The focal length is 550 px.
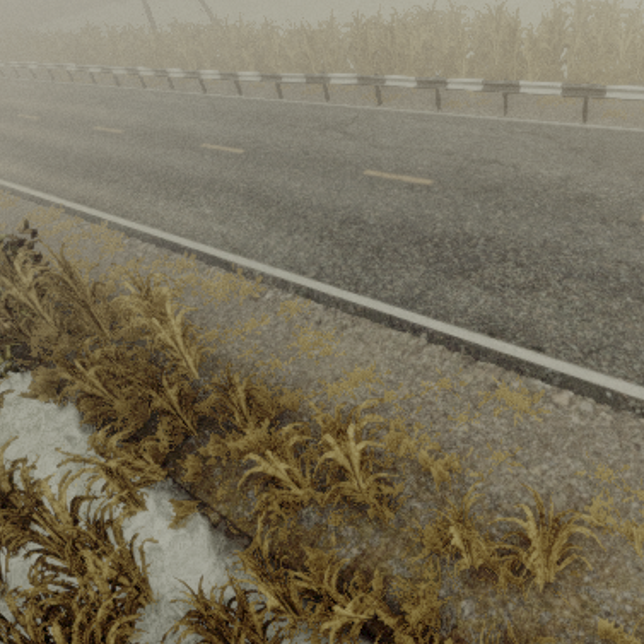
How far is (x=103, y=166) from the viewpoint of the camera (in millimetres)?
16162

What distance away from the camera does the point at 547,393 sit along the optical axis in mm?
6884

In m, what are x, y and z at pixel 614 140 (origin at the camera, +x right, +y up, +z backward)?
(6.21, 3.85, -10.94)

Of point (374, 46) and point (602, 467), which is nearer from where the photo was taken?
point (602, 467)

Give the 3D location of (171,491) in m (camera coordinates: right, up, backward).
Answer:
(-1.96, -2.22, -7.58)

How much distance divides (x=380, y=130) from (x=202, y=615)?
1182 centimetres

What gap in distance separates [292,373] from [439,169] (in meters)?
5.95

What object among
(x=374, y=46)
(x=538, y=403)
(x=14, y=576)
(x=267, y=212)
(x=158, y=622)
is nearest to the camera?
(x=158, y=622)

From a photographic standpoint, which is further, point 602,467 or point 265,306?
point 265,306

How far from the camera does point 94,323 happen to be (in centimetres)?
974

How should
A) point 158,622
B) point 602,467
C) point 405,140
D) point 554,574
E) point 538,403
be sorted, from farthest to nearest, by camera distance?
point 405,140, point 538,403, point 158,622, point 602,467, point 554,574

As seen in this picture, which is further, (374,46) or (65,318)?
(374,46)

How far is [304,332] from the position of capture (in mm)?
8875

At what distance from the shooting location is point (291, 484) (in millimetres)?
6335

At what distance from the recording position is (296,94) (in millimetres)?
18321

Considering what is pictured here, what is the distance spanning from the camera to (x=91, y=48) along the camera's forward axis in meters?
26.7

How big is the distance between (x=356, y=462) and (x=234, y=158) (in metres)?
10.7

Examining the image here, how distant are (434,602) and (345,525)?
1.33 meters

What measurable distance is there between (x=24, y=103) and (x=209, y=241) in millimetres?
18056

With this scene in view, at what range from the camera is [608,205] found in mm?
9141

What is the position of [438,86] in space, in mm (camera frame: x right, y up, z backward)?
(3101, 6262, -13940)

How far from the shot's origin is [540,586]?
518 centimetres

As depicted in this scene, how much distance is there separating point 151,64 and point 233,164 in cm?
1262
